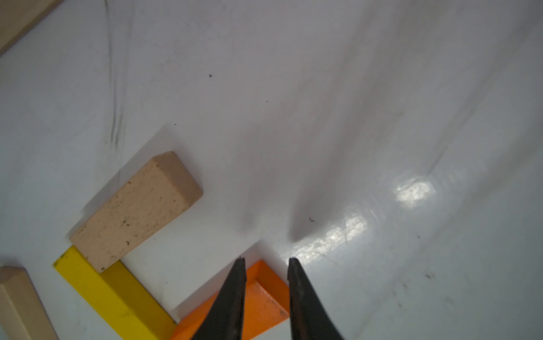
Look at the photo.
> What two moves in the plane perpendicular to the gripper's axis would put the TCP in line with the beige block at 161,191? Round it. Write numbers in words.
left: two inches; up: one inch
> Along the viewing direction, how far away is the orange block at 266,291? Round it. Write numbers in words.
four inches
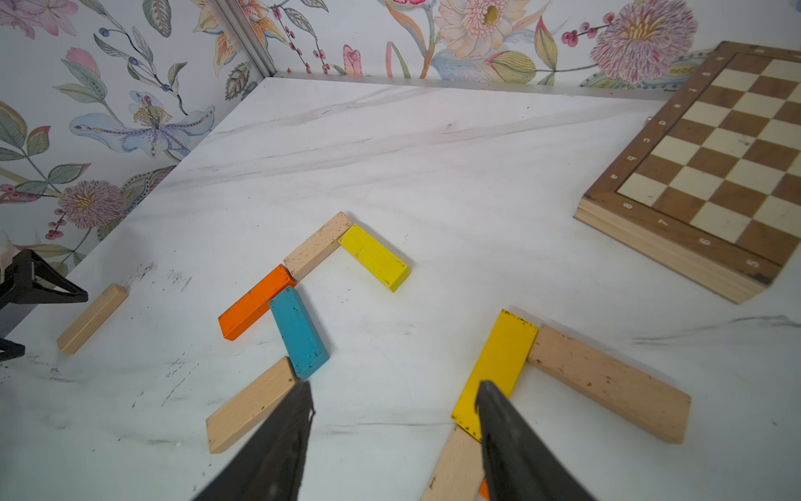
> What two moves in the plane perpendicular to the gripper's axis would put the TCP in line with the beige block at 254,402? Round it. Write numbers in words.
left: five inches; down: six inches
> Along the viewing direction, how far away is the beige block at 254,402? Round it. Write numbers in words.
ten inches
